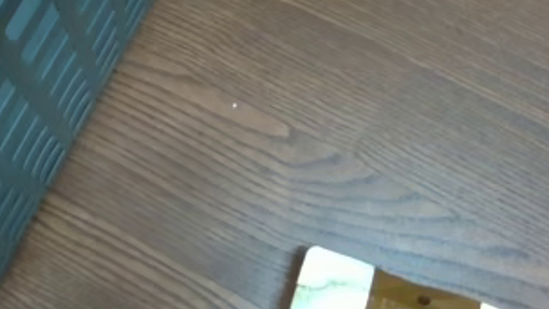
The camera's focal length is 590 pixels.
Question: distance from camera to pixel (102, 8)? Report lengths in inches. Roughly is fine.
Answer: I'd estimate 11 in.

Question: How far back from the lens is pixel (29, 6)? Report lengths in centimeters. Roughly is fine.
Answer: Somewhere near 20 cm.

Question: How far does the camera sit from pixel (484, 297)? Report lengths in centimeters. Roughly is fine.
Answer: 42 cm, roughly.

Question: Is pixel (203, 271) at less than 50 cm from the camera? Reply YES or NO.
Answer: YES.

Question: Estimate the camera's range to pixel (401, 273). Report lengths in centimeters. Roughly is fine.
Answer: Estimated at 41 cm.

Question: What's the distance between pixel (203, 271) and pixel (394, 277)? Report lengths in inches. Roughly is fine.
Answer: Somewhere around 5 in.

